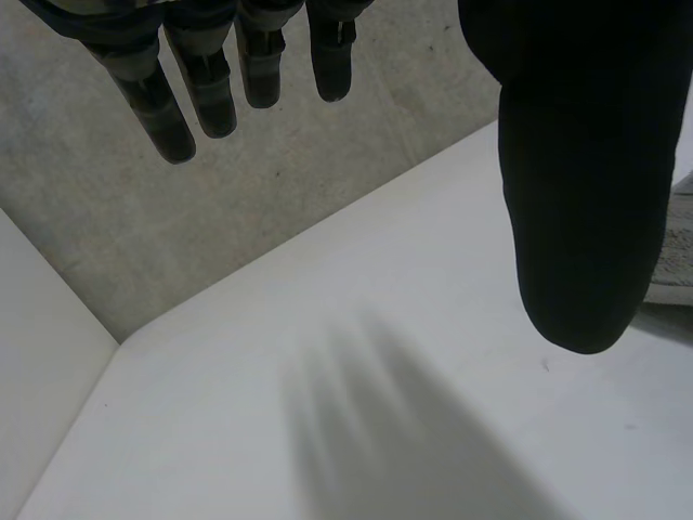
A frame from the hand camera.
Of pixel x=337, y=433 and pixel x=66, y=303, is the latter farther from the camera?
Yes
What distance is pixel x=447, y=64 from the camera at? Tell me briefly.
Around 67.9 cm.
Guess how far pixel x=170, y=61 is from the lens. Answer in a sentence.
It's 58.9 cm away.
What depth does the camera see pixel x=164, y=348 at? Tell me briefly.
53.7 cm.
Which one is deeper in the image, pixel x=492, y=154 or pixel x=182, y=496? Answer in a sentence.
Pixel x=492, y=154, it's more distant.
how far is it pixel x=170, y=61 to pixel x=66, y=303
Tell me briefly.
Somewhere around 37.5 cm.
